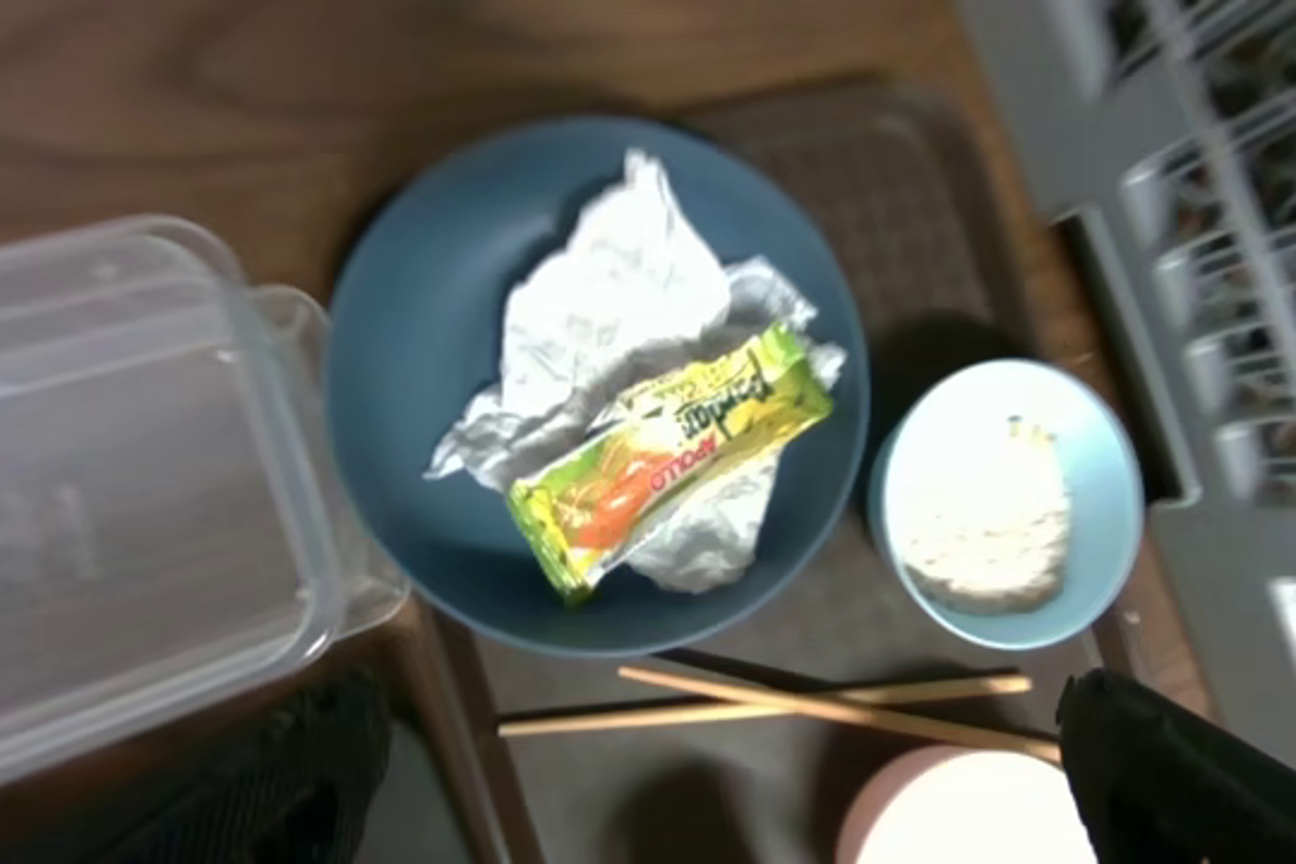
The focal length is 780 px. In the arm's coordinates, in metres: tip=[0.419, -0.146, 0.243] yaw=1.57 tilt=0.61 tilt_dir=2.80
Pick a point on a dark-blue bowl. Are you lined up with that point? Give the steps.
Dark-blue bowl: at (481, 217)
Where the gripper would land if it went straight down: (592, 582)
Gap right in the picture ≈ -0.048 m
Gap up in the picture ≈ 0.143 m
Picture right, in the arm's axes = (cos(yaw), sin(yaw)) = (cos(1.57), sin(1.57)) = (0.001, 1.000)
Picture up, in the arm's axes = (-sin(yaw), cos(yaw)) = (-1.000, 0.001)
Move = gap right · picture right + gap up · picture up = -0.048 · (0.001, 1.000) + 0.143 · (-1.000, 0.001) = (-0.143, -0.048) m
Target = tip + move = (0.419, -0.146) + (-0.143, -0.048) = (0.276, -0.194) m
Length of the move = √((-0.143)² + (-0.048)²) = 0.151 m
Lined up (within 0.02 m)? 0.151 ≥ 0.02, so no
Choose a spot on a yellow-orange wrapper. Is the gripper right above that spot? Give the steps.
Yellow-orange wrapper: at (726, 409)
Where the gripper would land if it went straight down: (592, 582)
Gap right in the picture ≈ 0.052 m
Gap up in the picture ≈ 0.070 m
Picture right, in the arm's axes = (cos(yaw), sin(yaw)) = (cos(1.57), sin(1.57)) = (0.001, 1.000)
Picture up, in the arm's axes = (-sin(yaw), cos(yaw)) = (-1.000, 0.001)
Move = gap right · picture right + gap up · picture up = 0.052 · (0.001, 1.000) + 0.070 · (-1.000, 0.001) = (-0.070, 0.052) m
Target = tip + move = (0.419, -0.146) + (-0.070, 0.052) = (0.349, -0.094) m
Length of the move = √((-0.070)² + 0.052²) = 0.087 m
Lined up (within 0.02 m)? 0.087 ≥ 0.02, so no
